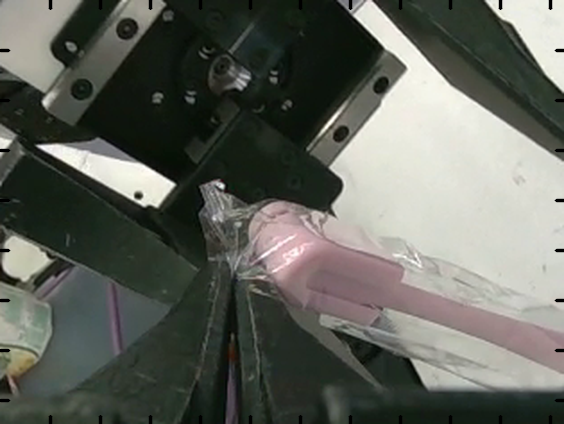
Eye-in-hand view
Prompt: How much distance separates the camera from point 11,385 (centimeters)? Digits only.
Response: 86.0

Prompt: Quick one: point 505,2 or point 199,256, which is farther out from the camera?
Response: point 505,2

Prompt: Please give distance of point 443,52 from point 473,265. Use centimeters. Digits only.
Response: 35.9

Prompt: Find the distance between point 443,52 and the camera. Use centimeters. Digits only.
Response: 17.8

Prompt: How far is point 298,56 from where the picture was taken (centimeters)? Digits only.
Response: 21.2

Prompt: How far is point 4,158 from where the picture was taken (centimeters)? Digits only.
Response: 17.0

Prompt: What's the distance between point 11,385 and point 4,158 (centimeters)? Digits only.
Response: 77.4

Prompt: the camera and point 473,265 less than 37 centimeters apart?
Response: no

